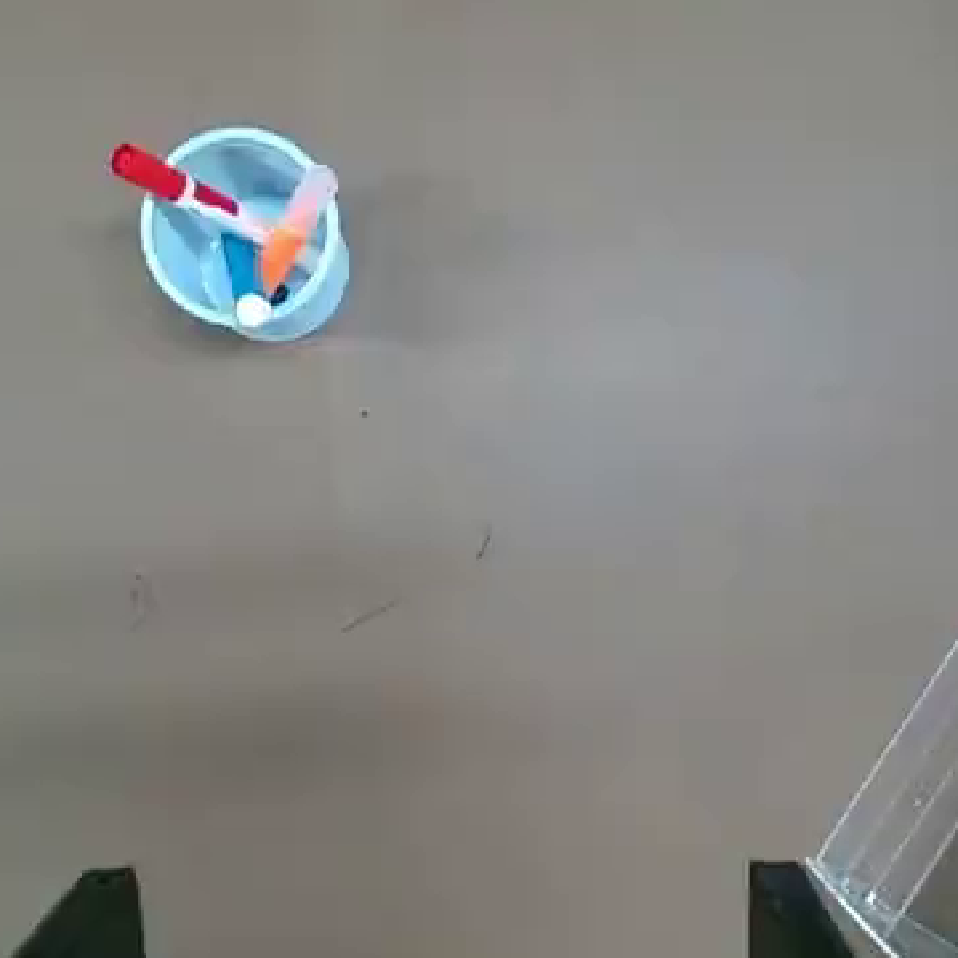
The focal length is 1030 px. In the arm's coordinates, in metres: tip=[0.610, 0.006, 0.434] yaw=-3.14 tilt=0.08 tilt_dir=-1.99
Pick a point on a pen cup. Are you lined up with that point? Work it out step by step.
Pen cup: at (246, 227)
Going straight down, the gripper lands at: (474, 576)
Offset right in the image ~ -0.107 m
Offset up in the image ~ 0.177 m
Image right, in the arm's axes = (cos(yaw), sin(yaw)) = (cos(-3.14), sin(-3.14)) = (-1.000, -0.002)
Image up, in the arm's axes = (-sin(yaw), cos(yaw)) = (0.002, -1.000)
Move = offset right * image right + offset up * image up = -0.107 * (-1.000, -0.002) + 0.177 * (0.002, -1.000) = (0.107, -0.177) m
New position = tip + move = (0.610, 0.006) + (0.107, -0.177) = (0.717, -0.171) m
Distance to move = sqrt(0.107**2 + (-0.177)**2) = 0.207 m
Lined up (within 0.02 m)? 0.207 >= 0.02, so no
